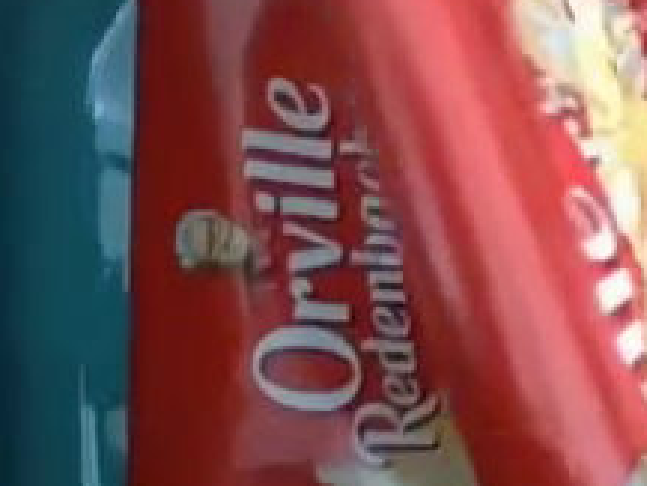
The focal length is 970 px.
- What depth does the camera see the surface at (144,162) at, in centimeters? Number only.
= 14
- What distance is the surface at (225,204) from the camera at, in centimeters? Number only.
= 14
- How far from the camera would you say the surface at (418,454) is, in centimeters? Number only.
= 13
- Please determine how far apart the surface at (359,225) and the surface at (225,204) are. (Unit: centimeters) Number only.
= 2
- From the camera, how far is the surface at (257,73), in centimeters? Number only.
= 14
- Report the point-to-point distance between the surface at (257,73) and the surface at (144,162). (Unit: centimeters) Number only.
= 2
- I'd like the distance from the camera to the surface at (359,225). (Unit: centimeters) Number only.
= 14
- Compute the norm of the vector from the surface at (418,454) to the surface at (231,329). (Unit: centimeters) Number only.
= 3
